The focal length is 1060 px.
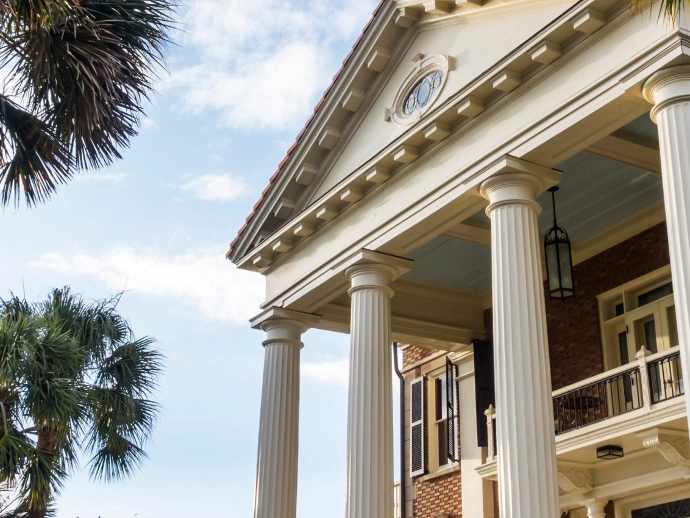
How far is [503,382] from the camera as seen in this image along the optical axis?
11.9 m

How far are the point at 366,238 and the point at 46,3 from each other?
548 cm

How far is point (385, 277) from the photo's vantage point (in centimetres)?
1575

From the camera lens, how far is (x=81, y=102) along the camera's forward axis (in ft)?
48.2

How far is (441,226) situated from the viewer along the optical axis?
1459 centimetres

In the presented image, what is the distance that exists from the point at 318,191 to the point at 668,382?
6.51 metres

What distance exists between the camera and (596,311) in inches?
681

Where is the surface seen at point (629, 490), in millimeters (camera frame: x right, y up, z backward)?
(4119, -3331, -15305)

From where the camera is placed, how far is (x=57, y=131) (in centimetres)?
1517

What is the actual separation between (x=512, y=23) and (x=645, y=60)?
10.2 ft

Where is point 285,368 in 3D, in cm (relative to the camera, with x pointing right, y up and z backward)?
(-95, -176, -1734)

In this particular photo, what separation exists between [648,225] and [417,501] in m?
7.75

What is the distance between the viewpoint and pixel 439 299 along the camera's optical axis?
762 inches

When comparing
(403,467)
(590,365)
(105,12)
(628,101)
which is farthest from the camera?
(403,467)

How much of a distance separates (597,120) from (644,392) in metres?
3.92

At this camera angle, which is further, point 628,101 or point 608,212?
point 608,212

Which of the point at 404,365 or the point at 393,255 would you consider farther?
the point at 404,365

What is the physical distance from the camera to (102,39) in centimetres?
1431

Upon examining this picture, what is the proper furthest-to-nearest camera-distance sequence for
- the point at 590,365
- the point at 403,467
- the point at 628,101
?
the point at 403,467, the point at 590,365, the point at 628,101

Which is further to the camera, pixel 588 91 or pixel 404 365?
pixel 404 365

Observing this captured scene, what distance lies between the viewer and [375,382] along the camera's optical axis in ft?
49.7

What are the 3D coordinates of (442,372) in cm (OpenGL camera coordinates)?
(197, -227, -2142)

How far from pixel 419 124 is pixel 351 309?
3223 millimetres
